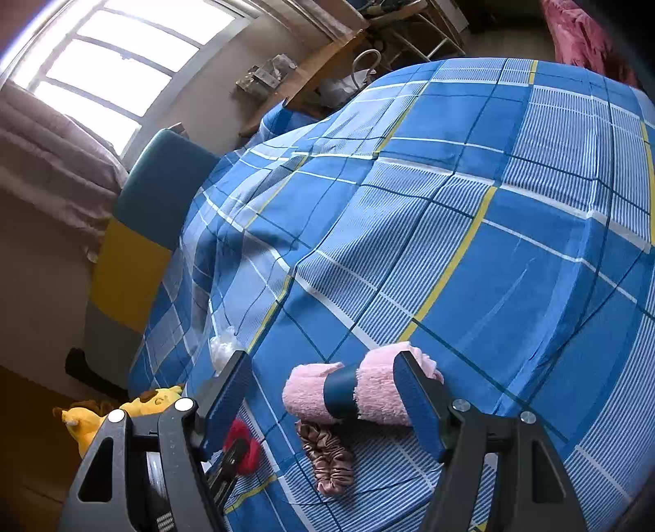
### From the camera's point of view, is pixel (127,200) or pixel (398,310) farther away? Format: JSON
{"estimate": "pixel (127,200)"}

### How far does pixel (362,102) sit from pixel (240,235)? Answer in inches. No need to be exact. Format: JSON
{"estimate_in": 12}

### Tell me how far it is between pixel (127,200) and pixel (501,181). Answer in inches. No need to be exact. Format: JSON
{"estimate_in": 40}

### closest to cam between pixel (362,102) and pixel (501,181)? Format: JSON
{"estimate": "pixel (501,181)"}

